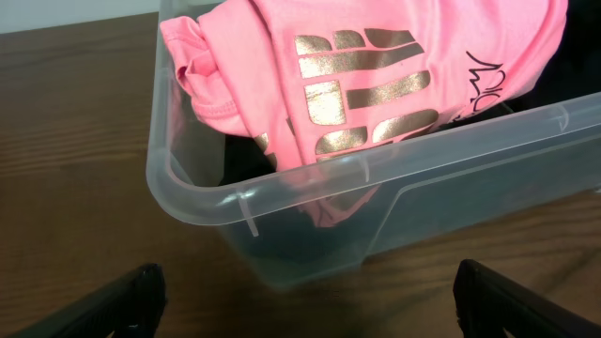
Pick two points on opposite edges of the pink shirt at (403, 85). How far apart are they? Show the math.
Actual span: about 17.6 cm
Opposite edges: (180, 85), (533, 85)
Apparent span = 533 - 180 = 353 px
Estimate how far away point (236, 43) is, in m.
0.145
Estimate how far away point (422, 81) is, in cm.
14.1
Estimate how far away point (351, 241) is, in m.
0.181
